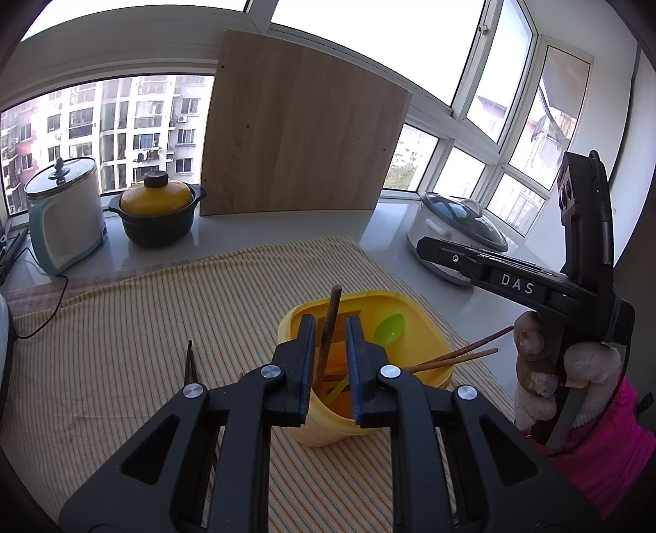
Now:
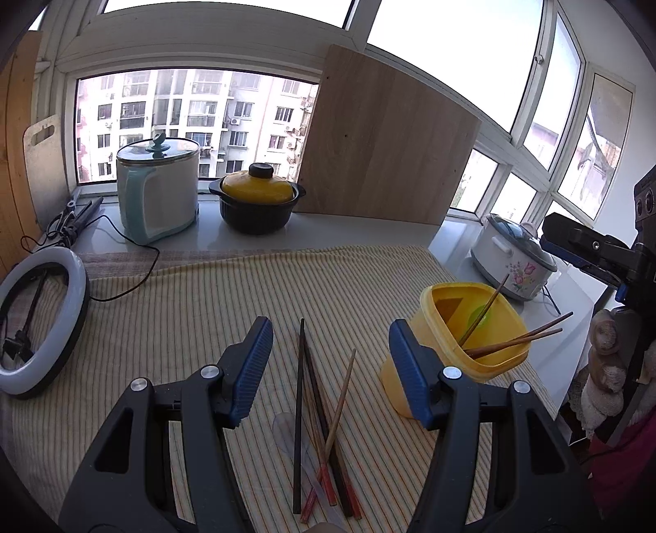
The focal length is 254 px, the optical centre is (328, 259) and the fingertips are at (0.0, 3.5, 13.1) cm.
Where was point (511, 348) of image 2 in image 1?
[430, 371]
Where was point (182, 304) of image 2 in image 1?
[85, 334]
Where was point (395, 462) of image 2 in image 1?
[298, 495]
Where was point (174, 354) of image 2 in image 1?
[80, 386]
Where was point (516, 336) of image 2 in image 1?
[435, 354]
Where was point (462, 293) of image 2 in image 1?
[359, 304]
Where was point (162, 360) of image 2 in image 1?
[72, 393]
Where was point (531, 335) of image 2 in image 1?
[451, 358]
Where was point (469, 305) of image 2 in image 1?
[372, 316]
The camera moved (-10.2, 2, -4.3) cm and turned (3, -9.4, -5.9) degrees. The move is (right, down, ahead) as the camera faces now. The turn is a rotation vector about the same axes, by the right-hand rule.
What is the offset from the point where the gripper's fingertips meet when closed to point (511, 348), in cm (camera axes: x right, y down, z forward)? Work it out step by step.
Same point in image 1: (430, 371)
Lens distortion: too large to triangulate
Depth by eye ~ 22.7 cm
Right of the camera ~ 21.4 cm
Down from the camera ~ 10.4 cm
Offset = (right, down, depth) - fingertips = (21.4, 10.4, 22.7) - (0.0, 3.5, 13.1) = (21.4, 6.9, 9.6) cm
Between the fingers? no
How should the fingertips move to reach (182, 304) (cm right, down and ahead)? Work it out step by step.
Same point in image 1: (85, 334)
Lens distortion: too large to triangulate
Depth by eye ~ 29.9 cm
Right of the camera ~ -19.8 cm
Down from the camera ~ 6.2 cm
Offset = (right, down, depth) - fingertips = (-19.8, 6.2, 29.9) - (0.0, 3.5, 13.1) = (-19.8, 2.7, 16.8) cm
Between the fingers? no
